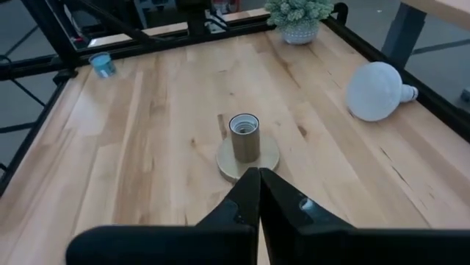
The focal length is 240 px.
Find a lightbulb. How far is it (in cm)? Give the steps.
Location: (377, 91)
Edges: (362, 66), (391, 112)
Span in pixels = sqrt((391 - 362)^2 + (112 - 66)^2) = 54 px
Actual span ≈ 8.6 cm
Distance from the camera = focal length * actual span / span in pixels = 240 * 8.6 / 54 = 38.2 cm
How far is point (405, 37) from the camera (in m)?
0.94
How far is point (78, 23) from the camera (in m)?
2.22
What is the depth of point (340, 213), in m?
0.29
